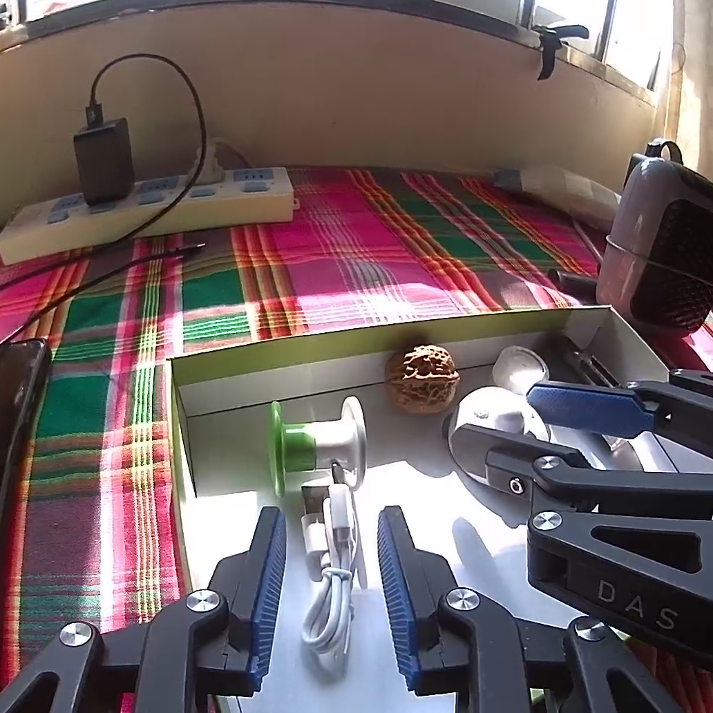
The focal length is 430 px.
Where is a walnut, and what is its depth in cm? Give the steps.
Pixel: (420, 378)
Edge pixels: (390, 394), (454, 368)
Size in the image = √((454 - 390)² + (394 - 368)²) = 69 px
True size ≈ 2.9 cm
Depth = focal length · true size / size in the image = 430 · 2.9 / 69 = 18.1 cm
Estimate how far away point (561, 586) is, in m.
0.078
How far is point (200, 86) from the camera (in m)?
0.312
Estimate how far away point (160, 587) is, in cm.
12.9
